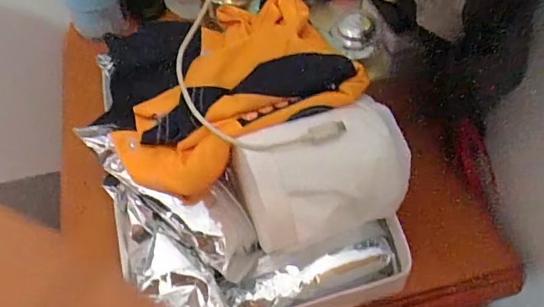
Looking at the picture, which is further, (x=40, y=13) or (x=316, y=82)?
(x=40, y=13)

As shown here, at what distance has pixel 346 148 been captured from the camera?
12.98 inches

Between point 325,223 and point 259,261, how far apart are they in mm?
59

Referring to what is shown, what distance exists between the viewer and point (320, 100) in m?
0.351

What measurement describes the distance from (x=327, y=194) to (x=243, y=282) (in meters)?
0.092

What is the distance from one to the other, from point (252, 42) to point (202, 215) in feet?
0.574

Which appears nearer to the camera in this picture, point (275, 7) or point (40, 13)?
point (275, 7)

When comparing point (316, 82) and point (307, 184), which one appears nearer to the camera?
point (307, 184)

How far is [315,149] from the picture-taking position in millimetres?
326

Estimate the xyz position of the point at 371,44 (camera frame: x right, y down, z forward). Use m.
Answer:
(0.089, -0.098, 0.416)

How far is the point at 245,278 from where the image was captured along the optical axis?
0.342m

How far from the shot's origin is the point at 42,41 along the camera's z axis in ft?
2.038

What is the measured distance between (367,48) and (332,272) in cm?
20.1

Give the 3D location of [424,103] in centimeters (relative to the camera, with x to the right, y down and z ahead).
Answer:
(12.9, -4.3, 39.4)

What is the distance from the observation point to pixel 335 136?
0.332 meters

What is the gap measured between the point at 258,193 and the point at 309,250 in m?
0.067

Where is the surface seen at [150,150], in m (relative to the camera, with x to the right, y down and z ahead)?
(-0.094, -0.002, 0.359)

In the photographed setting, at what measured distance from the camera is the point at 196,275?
1.067 ft

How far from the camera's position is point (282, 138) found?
0.330m

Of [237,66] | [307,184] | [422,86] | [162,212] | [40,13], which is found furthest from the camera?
[40,13]

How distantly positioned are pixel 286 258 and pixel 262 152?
0.280ft

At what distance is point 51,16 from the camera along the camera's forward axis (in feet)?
1.924

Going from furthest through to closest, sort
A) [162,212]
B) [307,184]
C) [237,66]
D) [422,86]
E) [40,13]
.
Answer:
[40,13], [237,66], [422,86], [162,212], [307,184]
